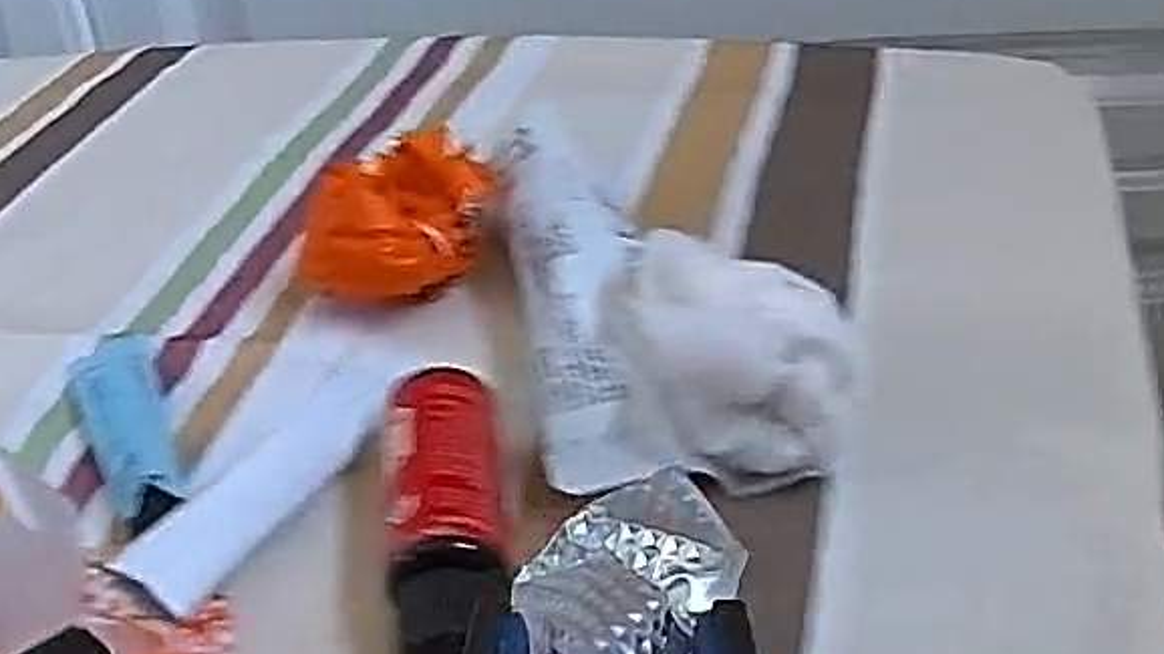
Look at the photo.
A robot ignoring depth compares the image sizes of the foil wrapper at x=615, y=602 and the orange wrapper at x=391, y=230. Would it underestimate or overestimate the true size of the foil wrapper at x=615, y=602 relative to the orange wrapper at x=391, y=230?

overestimate

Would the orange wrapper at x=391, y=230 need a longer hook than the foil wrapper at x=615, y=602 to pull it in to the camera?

yes

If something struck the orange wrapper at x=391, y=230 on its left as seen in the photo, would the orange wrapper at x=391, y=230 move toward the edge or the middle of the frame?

the middle

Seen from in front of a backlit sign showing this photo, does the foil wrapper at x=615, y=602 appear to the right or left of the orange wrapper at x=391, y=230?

right

